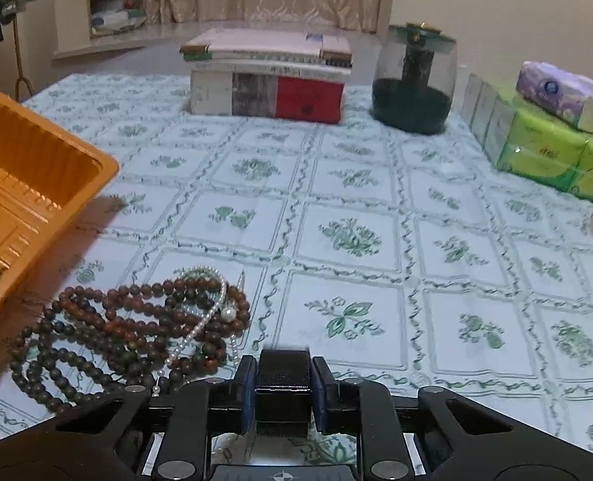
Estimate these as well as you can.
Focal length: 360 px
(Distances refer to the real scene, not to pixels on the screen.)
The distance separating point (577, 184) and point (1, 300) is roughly 26.4 in.
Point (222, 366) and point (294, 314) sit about 2.4 in from each other.
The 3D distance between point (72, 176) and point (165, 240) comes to 4.5 in.
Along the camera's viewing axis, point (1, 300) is 6.5 in out.
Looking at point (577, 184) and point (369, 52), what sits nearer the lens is point (577, 184).
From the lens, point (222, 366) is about 7.9 in away.
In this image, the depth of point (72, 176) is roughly 11.1 in.
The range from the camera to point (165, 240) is 11.0 in.
